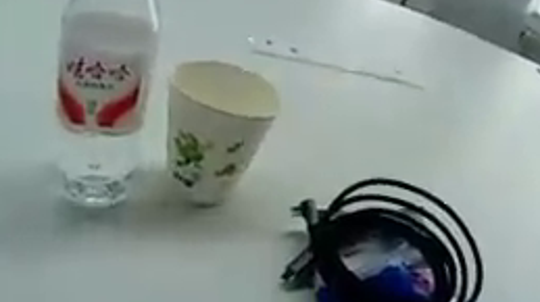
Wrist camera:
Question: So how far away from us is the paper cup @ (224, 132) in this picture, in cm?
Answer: 25.4

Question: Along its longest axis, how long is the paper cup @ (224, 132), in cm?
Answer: 9.4

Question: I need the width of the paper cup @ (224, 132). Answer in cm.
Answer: 5.9

